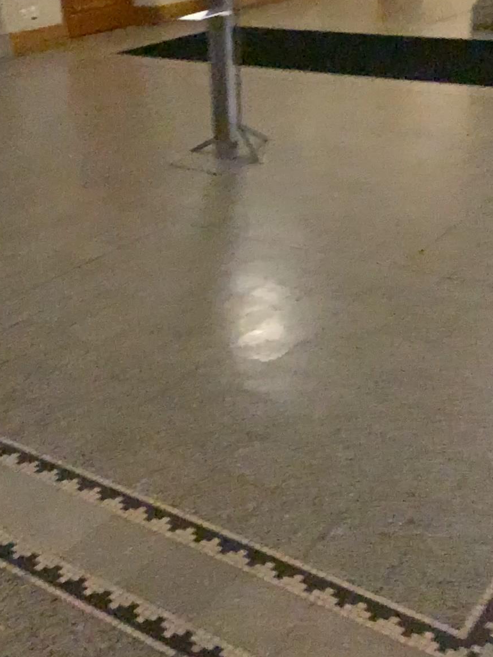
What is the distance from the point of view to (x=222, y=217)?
4420 millimetres

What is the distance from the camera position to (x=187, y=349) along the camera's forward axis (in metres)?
3.19

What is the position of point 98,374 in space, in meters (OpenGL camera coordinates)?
(-0.50, -0.16, -3.03)

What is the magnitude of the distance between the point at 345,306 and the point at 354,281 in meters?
0.25

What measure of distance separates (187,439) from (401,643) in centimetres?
96

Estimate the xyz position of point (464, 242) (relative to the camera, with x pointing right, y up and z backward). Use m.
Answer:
(0.97, 0.38, -4.03)

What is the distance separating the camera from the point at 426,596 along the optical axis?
2053 mm

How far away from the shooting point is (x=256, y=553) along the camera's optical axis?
2203mm

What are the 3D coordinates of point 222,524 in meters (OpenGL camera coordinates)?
(-0.06, -0.50, -2.31)

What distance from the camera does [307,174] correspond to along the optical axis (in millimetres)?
4973

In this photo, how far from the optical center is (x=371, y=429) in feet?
8.83

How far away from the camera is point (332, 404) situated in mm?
2824

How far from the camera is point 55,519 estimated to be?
7.66 ft

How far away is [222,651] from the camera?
6.31ft
